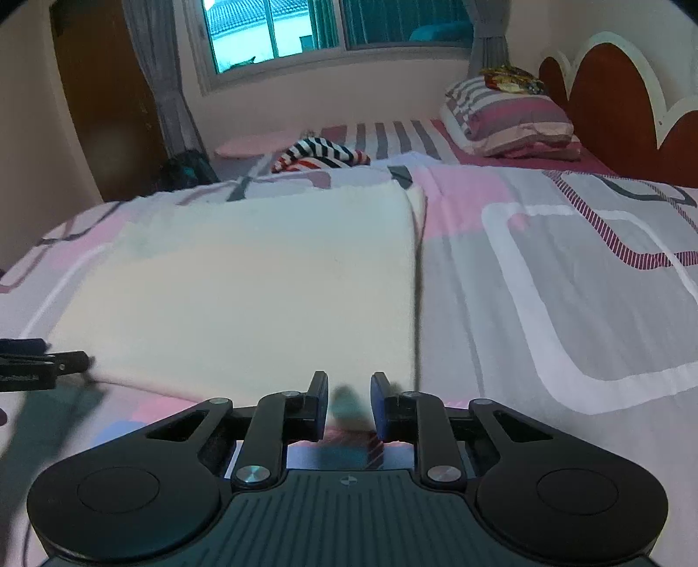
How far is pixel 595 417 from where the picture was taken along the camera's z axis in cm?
12.7

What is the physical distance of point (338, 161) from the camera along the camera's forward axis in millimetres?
823

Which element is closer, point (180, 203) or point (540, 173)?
point (540, 173)

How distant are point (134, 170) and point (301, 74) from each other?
1.365 metres

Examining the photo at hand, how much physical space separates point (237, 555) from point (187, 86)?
7.345 feet

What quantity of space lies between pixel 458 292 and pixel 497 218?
0.116 meters

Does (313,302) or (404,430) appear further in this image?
(313,302)

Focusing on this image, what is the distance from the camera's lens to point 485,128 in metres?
1.054

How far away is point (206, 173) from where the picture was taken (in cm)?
88.8

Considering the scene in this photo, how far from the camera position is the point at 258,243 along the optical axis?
28.5cm

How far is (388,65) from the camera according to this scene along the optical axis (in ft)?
4.751

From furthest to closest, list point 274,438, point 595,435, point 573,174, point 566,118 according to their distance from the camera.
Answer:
point 566,118, point 573,174, point 595,435, point 274,438

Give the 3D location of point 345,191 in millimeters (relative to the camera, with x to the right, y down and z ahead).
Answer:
(1, -122, 343)

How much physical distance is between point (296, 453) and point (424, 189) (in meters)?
0.287

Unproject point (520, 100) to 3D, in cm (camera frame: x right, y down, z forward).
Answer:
(69.3, -79.8, 96.2)

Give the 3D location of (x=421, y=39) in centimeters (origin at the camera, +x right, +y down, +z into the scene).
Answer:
(43.7, -149.2, 136.0)

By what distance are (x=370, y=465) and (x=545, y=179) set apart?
393 millimetres

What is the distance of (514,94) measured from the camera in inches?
38.79

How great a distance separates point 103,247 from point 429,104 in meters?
1.795

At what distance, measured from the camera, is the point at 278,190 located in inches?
14.81

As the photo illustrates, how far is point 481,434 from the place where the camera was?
7.3 centimetres

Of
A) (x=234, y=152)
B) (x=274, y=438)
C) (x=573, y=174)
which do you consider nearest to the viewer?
(x=274, y=438)

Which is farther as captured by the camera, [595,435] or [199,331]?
[199,331]
